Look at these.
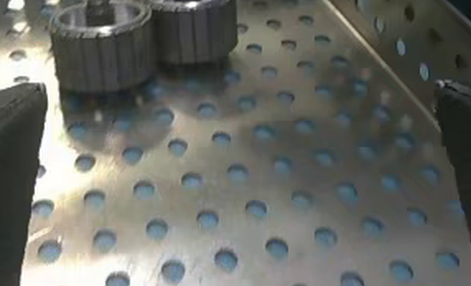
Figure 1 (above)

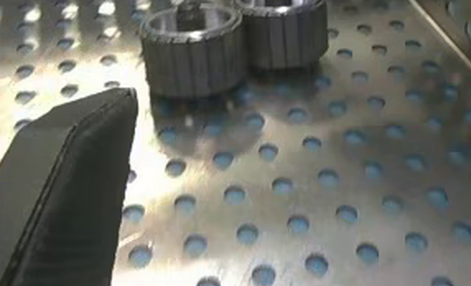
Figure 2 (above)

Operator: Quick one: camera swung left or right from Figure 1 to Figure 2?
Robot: Left.
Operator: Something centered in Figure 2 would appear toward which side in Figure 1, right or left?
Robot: Left.
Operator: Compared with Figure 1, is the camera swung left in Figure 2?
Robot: Yes.
